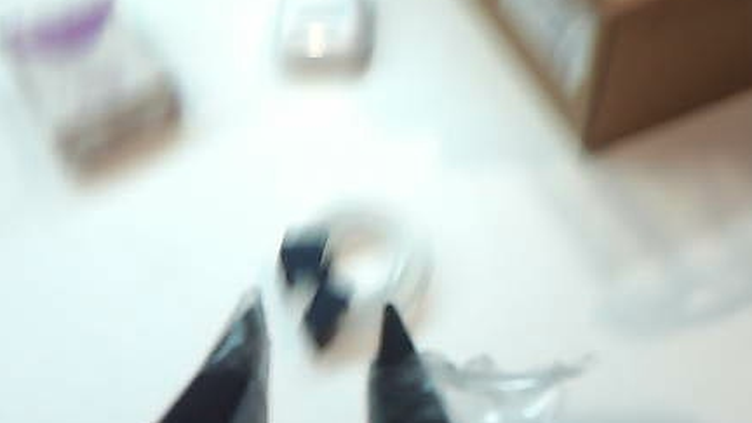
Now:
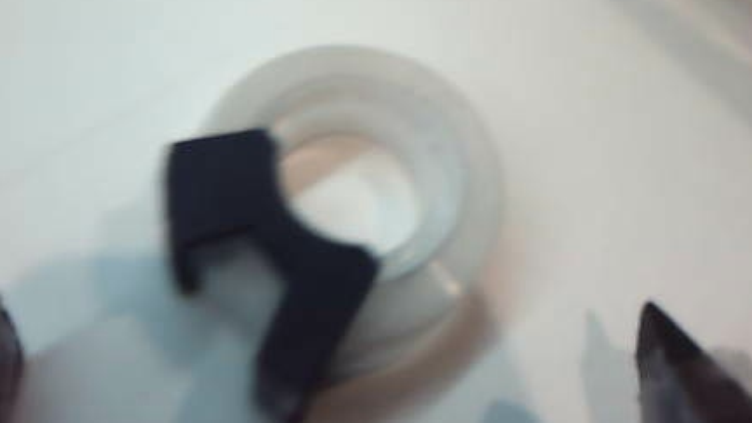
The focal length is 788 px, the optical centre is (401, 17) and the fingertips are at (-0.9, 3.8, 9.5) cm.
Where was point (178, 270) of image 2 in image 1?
[287, 279]
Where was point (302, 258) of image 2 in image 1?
[325, 280]
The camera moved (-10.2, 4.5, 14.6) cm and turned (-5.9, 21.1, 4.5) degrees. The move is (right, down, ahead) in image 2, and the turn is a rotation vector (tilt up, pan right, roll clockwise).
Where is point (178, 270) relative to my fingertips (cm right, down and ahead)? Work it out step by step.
In image 1: (287, 279)
Lens distortion: small
Corrected for the turn = (287, 279) rotated by (5.9, -21.1, -4.5) degrees = (-11, 239)
Parallax in x = -11 - 178 = -189 px
Pixels from centre = -11 - 401 = -412 px
Depth = (focal length × move right - pixels from centre × move ahead) / parallax = (788 × (-10.2) - (-412) × 14.6) / (-189) = (-8037.6 - (-6015.2)) / (-189) = -2022.4 / (-189) = 10.7 cm
Right of the camera = (x - centre x) × depth / focal length = (178 - 401) × 10.7 / 788 = -3.0 cm
Down from the camera = (y - centre y) × depth / focal length = (270 - 17) × 10.7 / 788 = 3.4 cm
From the fingertips = (right, down, depth) - fingertips = (-3.0, 3.4, 10.7) - (-0.9, 3.8, 9.5) = (-2.1, -0.4, 1.2) cm
If I closed now, would that point be between the fingertips? maybe
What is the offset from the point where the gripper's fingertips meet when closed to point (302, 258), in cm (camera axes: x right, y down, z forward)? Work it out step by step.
In image 1: (325, 280)
Lens distortion: small
Corrected for the turn = (325, 280) rotated by (5.9, -21.1, -4.5) degrees = (35, 232)
Parallax in x = 35 - 302 = -267 px
Pixels from centre = 35 - 401 = -366 px
Depth = (focal length × move right - pixels from centre × move ahead) / parallax = (788 × (-10.2) - (-366) × 14.6) / (-267) = (-8037.6 - (-5343.6)) / (-267) = -2694 / (-267) = 10.1 cm
Right of the camera = (x - centre x) × depth / focal length = (302 - 401) × 10.1 / 788 = -1.3 cm
Down from the camera = (y - centre y) × depth / focal length = (258 - 17) × 10.1 / 788 = 3.1 cm
From the fingertips = (right, down, depth) - fingertips = (-1.3, 3.1, 10.1) - (-0.9, 3.8, 9.5) = (-0.4, -0.7, 0.6) cm
If I closed now, would that point be between the fingertips? maybe
